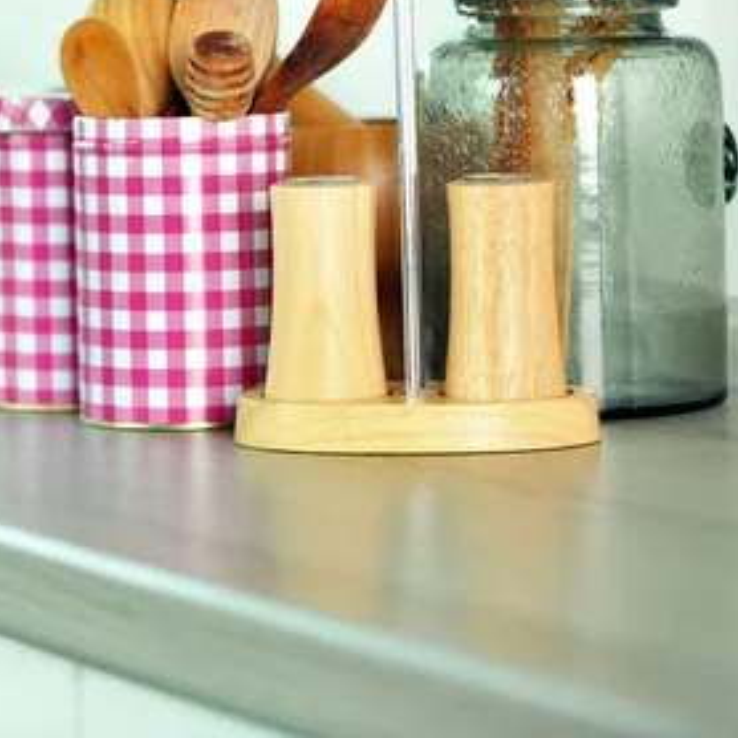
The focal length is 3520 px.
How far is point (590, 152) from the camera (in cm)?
170.9
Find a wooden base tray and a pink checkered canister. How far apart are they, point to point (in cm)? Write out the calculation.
Wooden base tray: at (418, 426), depth ≈ 163.8 cm
Pink checkered canister: at (173, 266), depth ≈ 173.6 cm
Difference across the image ≈ 13.1 cm
Depth difference = 173.6 − 163.8 = 9.8 cm
Total distance = √(difference across the image² + depth difference²) = √(13.1² + 9.8²) = 16.4 cm
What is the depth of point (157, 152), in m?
1.737
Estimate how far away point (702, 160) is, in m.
1.730
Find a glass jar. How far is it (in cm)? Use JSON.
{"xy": [601, 171], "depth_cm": 171.1}
